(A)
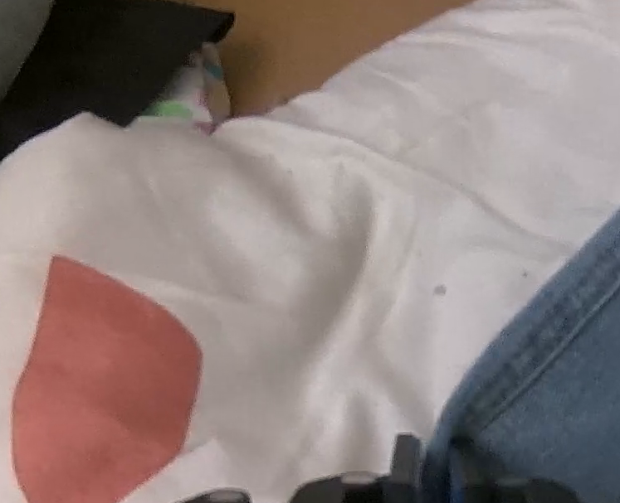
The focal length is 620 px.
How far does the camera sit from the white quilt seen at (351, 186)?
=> I'd say 19.9 cm.
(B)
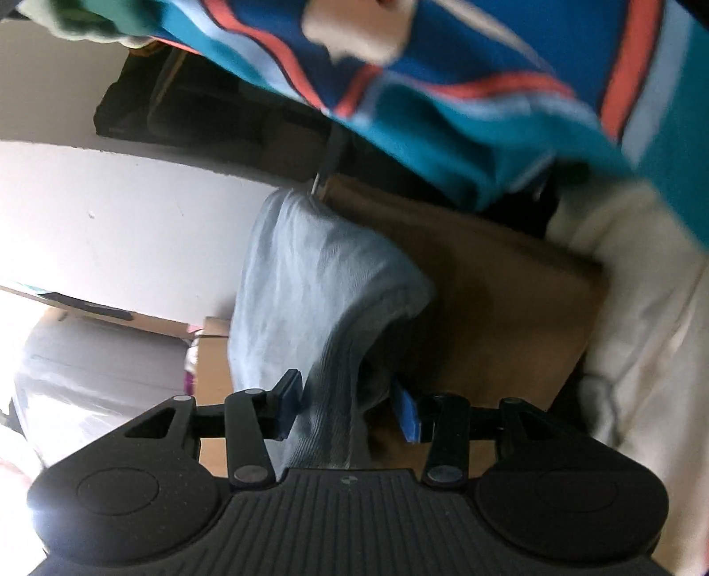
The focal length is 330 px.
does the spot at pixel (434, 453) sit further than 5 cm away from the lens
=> yes
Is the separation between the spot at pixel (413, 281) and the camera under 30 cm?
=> yes
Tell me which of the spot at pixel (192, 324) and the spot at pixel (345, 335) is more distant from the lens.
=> The spot at pixel (192, 324) sits farther back.
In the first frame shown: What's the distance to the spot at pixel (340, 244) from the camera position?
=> Roughly 18.8 cm from the viewpoint.
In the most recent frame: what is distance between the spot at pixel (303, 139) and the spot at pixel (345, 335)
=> It comes to 52.7 cm.
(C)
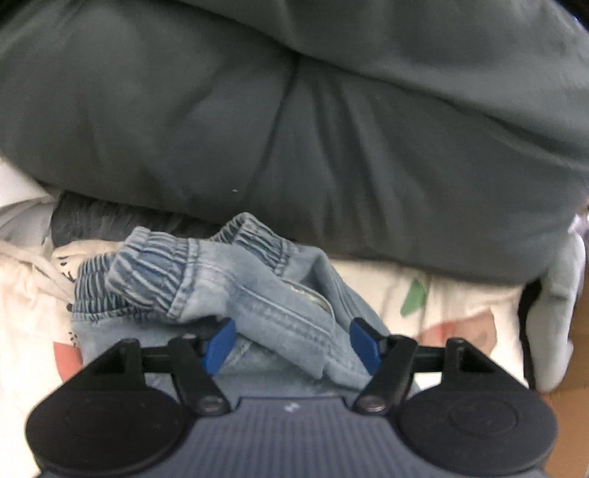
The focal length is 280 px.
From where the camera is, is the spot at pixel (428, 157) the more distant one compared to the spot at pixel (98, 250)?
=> no
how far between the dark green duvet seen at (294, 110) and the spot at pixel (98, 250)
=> Straight line: 22.2 cm.
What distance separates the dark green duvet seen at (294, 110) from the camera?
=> Depth: 16.2 cm.
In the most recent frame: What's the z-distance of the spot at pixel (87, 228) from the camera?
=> About 22.4 cm from the camera.
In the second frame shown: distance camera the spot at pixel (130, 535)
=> It's roughly 3.4 cm from the lens.
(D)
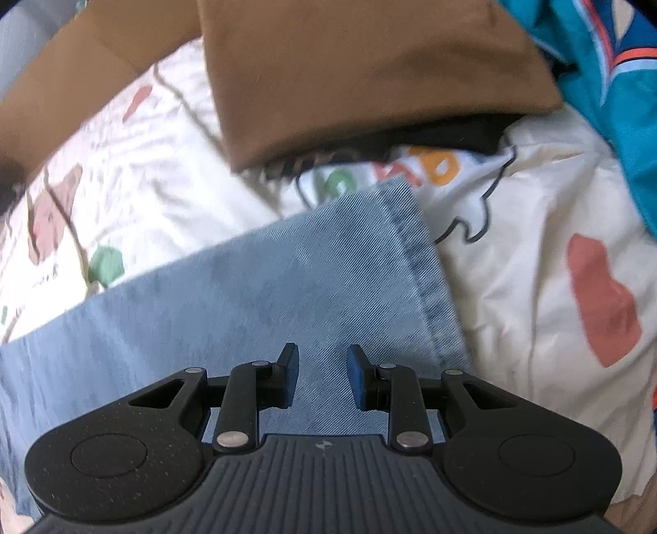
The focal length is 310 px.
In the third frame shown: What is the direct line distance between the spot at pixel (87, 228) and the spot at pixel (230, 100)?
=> About 20.1 cm, straight-line.
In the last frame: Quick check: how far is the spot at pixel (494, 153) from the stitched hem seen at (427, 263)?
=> Around 10.0 cm, point to point.
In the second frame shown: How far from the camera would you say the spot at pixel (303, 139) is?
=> The camera is 54.1 cm from the spot at pixel (303, 139).
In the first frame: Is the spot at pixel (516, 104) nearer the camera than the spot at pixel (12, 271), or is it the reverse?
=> The nearer one is the spot at pixel (12, 271).
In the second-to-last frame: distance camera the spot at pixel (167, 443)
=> Around 4.3 cm.
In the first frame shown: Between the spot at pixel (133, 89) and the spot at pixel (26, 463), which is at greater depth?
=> The spot at pixel (133, 89) is deeper.
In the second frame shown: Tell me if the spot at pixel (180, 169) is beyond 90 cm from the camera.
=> no
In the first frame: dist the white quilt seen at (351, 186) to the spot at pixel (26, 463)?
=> Around 12.7 cm.
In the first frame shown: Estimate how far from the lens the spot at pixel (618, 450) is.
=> About 13.5 cm.
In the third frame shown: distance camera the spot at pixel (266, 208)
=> Roughly 22.4 cm from the viewpoint.
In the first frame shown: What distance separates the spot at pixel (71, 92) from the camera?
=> Its depth is about 23.1 cm.
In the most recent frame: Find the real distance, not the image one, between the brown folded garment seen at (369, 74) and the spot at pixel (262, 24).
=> About 9.8 cm.
